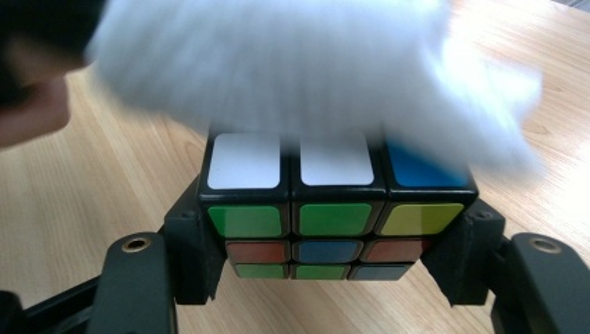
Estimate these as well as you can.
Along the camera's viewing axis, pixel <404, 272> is 3.9 inches out.
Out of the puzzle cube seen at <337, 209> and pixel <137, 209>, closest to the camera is the puzzle cube seen at <337, 209>.
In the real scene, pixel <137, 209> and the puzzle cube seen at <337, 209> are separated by 6.4 inches, point to point.
